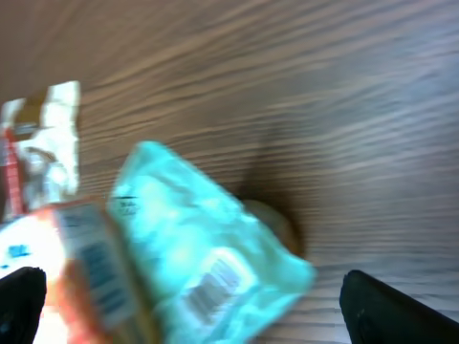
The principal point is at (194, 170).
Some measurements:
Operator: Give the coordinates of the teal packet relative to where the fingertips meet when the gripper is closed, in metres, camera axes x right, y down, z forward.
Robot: 0.011, 0.001, 0.008
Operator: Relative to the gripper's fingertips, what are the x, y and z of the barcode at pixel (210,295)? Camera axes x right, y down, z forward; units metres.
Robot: 0.006, 0.008, 0.010
